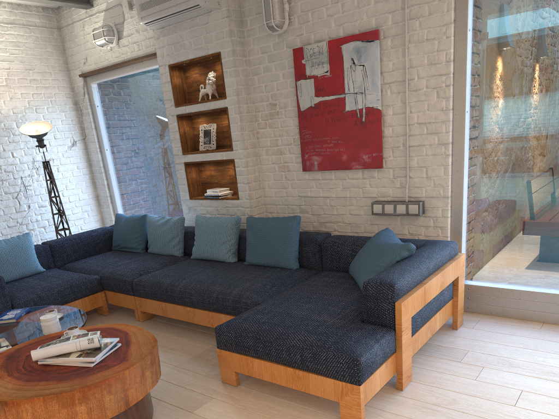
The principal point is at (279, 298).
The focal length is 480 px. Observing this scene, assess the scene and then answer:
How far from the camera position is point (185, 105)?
448cm

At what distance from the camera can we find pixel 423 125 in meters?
3.39

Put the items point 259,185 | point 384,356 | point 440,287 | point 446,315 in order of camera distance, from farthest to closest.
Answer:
1. point 259,185
2. point 446,315
3. point 440,287
4. point 384,356

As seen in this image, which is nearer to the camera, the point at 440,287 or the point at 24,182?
the point at 440,287

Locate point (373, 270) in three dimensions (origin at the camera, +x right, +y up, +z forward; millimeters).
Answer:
(596, 173, 3013)

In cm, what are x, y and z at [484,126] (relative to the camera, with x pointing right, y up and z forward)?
(140, 117, 325)

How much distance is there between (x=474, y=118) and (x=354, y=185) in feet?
3.29

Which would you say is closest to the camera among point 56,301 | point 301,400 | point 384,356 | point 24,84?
point 384,356

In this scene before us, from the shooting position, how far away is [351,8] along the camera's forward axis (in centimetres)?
343

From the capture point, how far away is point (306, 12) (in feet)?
12.0

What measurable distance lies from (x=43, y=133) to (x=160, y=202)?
53.8 inches

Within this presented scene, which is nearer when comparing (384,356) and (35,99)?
(384,356)

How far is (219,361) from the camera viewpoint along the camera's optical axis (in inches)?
117

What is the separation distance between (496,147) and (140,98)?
148 inches

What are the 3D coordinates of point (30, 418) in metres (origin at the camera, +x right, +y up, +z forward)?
(-1.13, -0.55, 2.17)

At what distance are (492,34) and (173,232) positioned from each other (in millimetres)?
3020

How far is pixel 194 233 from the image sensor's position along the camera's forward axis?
15.1 ft

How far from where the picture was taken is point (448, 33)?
10.2 feet

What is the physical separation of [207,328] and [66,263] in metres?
1.97

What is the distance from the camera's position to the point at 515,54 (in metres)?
3.01

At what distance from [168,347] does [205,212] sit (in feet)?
5.56

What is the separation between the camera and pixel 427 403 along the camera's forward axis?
2.56 metres

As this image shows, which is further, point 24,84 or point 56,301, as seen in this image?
point 24,84
